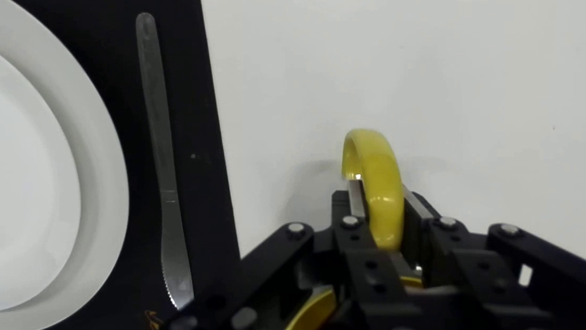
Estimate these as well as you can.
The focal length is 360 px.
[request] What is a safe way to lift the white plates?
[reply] Hold the rims and keep them level.
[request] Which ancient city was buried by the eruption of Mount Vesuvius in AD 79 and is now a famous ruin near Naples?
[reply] The city was Pompeii.
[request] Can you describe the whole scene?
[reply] A black gripper is at a glossy yellow curved piece that looks like a handle, above a plain white surface. To the left, two stacked white plates and a metal knife lie on a black mat.
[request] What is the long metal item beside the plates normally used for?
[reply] It is a knife, normally used for cutting food.
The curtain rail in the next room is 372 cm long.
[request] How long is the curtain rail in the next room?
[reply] 372 cm
[request] How far from the camera would you say the yellow handle located at (370, 148) is? Use millimetres. Use a full sentence.
[reply] Relative to the camera, the yellow handle located at (370, 148) sits at a depth of 168 mm.
[request] Give me the depth of the point at (293, 207). Use millimetres. Use a full sentence.
[reply] Seen from the camera, the point at (293, 207) lies at a depth of 252 mm.
